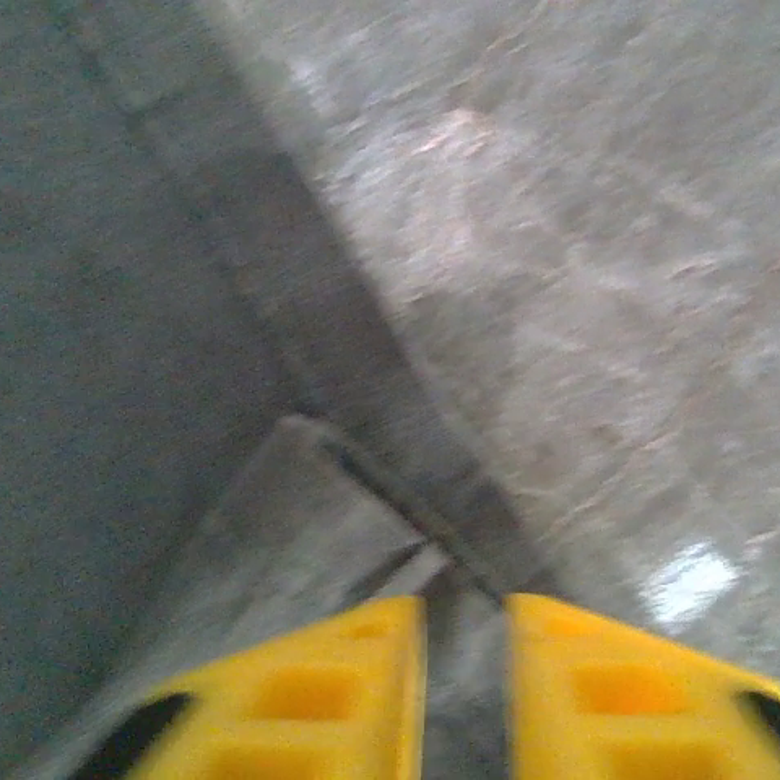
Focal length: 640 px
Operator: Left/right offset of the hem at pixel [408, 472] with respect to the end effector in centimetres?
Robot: Left: 1.1 centimeters
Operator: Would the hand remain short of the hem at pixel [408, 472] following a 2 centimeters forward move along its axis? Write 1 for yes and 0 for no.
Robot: 1
